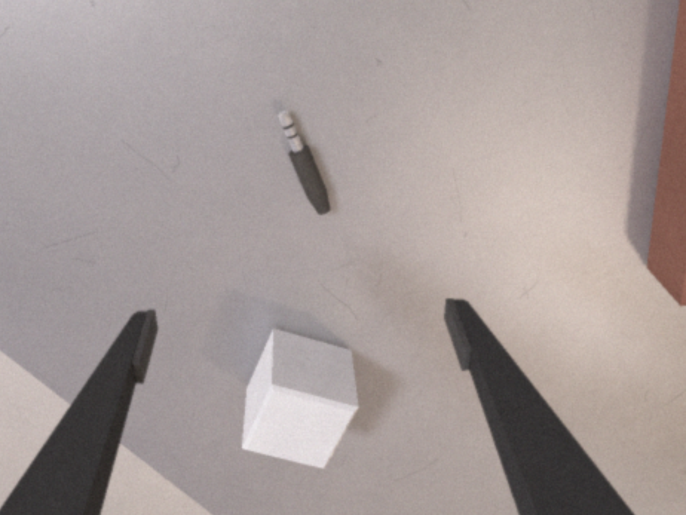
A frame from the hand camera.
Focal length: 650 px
> Which of the spot at pixel 8,91 and the spot at pixel 253,208 has the smaller distance to the fingertips? Reply in plain English.
The spot at pixel 253,208 is the closer one.
> How far from the tips of my gripper is the plug seen at 306,168? Reply in plain English.
Around 7.6 cm, I'd say.
> Is the robot's tool lined up with the block seen at 299,399, allowing 4 cm of error?
no
> How far away along the pointing direction is the block seen at 299,399 from the gripper fingertips? Reply in plain English.
5.0 cm more.
